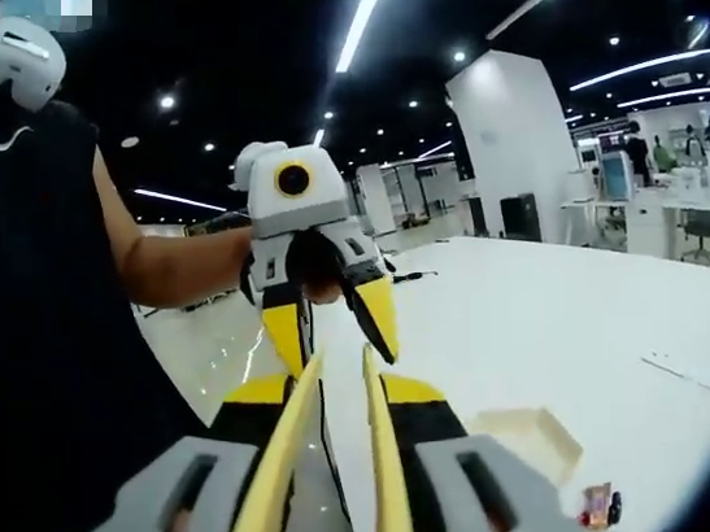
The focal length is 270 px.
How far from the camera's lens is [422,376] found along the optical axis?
544 mm

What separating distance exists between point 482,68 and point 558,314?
10.093 feet

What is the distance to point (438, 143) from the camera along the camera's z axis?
509.6cm

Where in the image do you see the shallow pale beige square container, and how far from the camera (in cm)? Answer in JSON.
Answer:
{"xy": [530, 443], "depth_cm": 27.7}

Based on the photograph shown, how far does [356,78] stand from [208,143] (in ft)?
7.553

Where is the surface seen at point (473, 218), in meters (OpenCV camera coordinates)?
(1.715, -0.669, 3.658)

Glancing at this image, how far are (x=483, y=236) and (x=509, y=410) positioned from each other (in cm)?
363.8

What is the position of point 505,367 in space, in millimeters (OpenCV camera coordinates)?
(313, 211, 476)

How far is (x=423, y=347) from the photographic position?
665 mm

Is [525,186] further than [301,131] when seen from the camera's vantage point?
No

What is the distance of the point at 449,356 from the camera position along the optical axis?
0.590 metres

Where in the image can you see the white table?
[575,319]

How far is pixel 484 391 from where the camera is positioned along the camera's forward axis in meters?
0.437

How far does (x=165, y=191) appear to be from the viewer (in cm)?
424.2

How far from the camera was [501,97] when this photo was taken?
89.12 inches

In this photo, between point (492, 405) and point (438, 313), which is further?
point (438, 313)

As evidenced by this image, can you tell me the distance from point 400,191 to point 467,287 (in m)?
4.938

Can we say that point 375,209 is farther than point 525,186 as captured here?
Yes

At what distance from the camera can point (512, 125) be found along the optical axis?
2.315 meters
